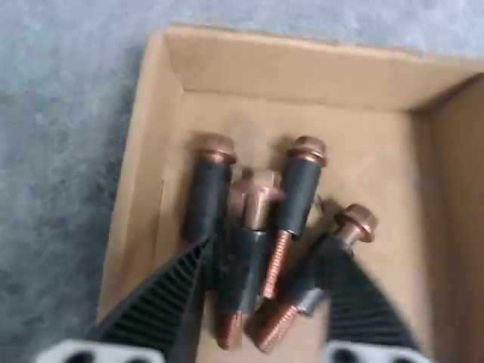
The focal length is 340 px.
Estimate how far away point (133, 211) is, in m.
0.121
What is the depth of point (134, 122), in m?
0.129
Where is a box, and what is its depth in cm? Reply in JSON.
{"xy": [397, 115], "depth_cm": 18.5}
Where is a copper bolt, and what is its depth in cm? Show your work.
Position in the image: (273, 333)
Opposite edges: (260, 349), (293, 306)
Size in the image = √((293 − 260)² + (349 − 306)²) = 54 px
Physical size ≈ 2.2 cm
Distance from the camera = focal length × physical size ÷ size in the image = 340 × 2.2 ÷ 54 = 13.9 cm
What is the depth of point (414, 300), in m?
0.154
